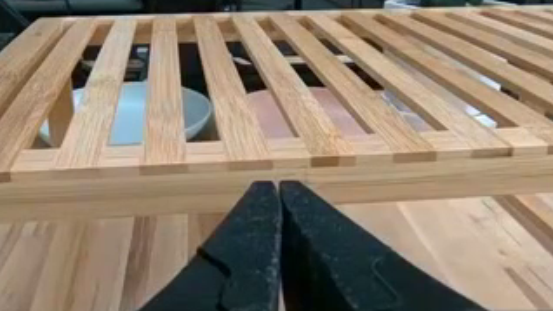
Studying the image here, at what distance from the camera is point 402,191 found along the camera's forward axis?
19.6 cm

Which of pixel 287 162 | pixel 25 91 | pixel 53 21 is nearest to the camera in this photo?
pixel 287 162

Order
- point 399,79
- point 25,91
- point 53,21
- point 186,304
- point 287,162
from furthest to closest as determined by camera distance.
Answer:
point 53,21 > point 399,79 > point 25,91 > point 287,162 > point 186,304

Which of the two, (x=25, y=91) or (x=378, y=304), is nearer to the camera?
(x=378, y=304)

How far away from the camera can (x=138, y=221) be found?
1.520ft

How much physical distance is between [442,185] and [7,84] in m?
0.19

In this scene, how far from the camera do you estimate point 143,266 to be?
1.341 feet

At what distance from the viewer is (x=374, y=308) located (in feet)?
0.21

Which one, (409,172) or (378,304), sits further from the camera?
(409,172)

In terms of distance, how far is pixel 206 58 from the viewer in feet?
0.95

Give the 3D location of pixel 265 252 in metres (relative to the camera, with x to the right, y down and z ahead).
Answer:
(-0.002, 0.013, 0.076)

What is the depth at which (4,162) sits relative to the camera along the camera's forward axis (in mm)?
174

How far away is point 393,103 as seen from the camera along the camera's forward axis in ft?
0.88

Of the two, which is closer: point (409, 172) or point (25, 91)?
point (409, 172)

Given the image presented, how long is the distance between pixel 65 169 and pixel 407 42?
0.23m

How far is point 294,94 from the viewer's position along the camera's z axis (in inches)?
9.38

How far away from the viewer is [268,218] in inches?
3.42

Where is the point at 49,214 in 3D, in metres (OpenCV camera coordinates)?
(-0.072, 0.019, 0.176)

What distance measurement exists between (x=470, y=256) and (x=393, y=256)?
0.39 meters

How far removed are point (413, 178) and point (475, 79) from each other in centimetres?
9.9

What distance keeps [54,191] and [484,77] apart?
0.22 meters

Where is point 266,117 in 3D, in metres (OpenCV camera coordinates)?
(-0.004, -0.016, 0.240)

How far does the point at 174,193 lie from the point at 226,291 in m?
0.12
